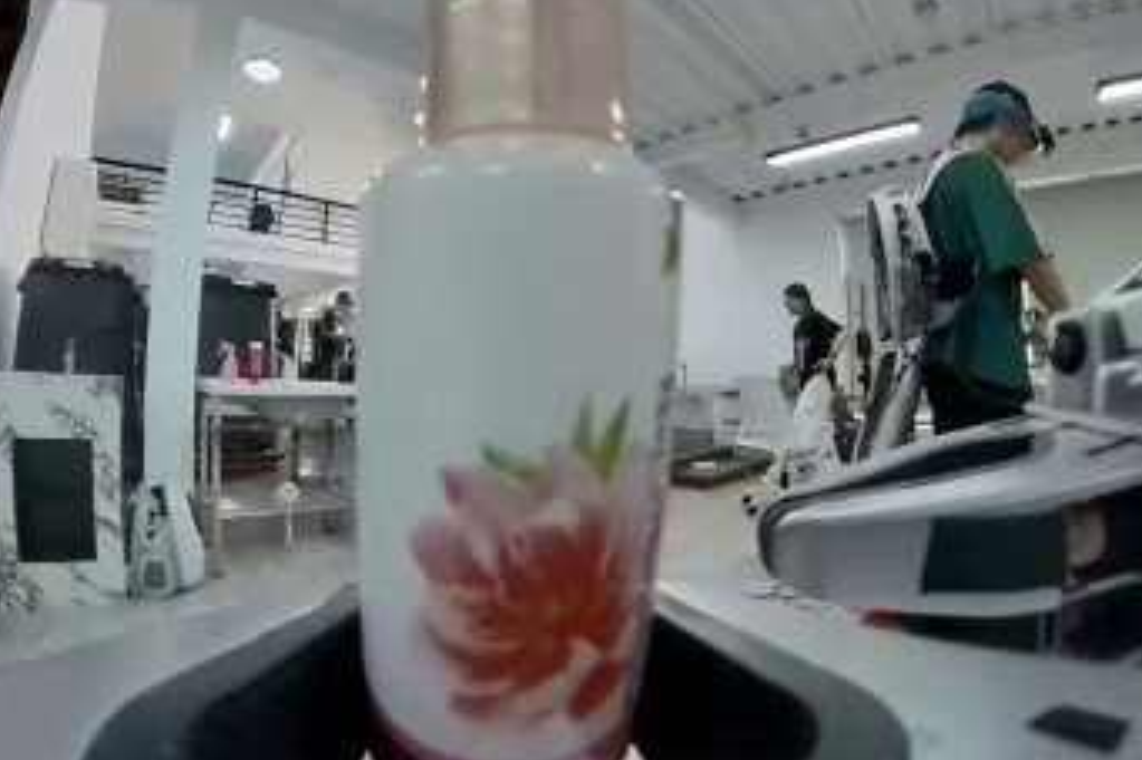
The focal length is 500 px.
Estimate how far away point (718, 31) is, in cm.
264.2
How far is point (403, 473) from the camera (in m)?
0.06
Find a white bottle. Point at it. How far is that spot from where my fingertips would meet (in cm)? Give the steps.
Where the fingertips would meet: pixel (532, 573), depth ≈ 11.0 cm
White bottle: pixel (510, 520), depth ≈ 5.9 cm
Forward = object depth - fingertip depth = 5.9 - 11.0 = -5.1 cm
Right of the fingertips ≈ -0.6 cm
Down from the fingertips ≈ -3.2 cm
Distance = √(forward² + right² + down²) = √((-5.1)² + (-0.6)² + (-3.2)²) = 6.1 cm
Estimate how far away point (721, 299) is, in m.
5.34
